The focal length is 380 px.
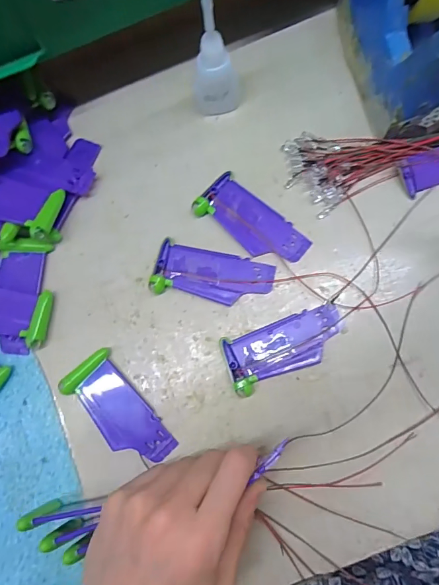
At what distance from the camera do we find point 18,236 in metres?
0.297

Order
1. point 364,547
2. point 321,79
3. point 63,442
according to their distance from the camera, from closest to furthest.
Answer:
point 364,547, point 63,442, point 321,79

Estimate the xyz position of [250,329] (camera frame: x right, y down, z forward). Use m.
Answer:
(0.023, 0.028, 0.287)

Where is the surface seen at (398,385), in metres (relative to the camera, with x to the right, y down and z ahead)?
(0.127, 0.066, 0.272)

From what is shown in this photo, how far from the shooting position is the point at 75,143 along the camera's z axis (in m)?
0.323

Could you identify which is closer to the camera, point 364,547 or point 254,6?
point 364,547

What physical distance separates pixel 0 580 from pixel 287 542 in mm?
197

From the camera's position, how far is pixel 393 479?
26.0 cm

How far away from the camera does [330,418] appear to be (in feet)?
0.892

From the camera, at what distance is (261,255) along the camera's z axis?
29.4 centimetres

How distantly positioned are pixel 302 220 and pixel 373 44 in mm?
137

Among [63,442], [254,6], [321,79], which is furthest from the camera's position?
[254,6]

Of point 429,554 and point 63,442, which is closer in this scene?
point 63,442

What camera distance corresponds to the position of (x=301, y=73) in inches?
12.91

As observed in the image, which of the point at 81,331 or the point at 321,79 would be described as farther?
the point at 321,79

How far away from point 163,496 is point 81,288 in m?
0.170

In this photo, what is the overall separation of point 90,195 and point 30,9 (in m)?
0.125

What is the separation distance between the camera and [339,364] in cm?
27.9

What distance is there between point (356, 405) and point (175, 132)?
0.846 feet

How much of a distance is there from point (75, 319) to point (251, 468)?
0.173 m

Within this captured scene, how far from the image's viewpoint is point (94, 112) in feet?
1.084

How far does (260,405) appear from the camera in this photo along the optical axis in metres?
0.276

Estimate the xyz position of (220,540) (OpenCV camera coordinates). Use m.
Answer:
(0.000, 0.122, 0.189)
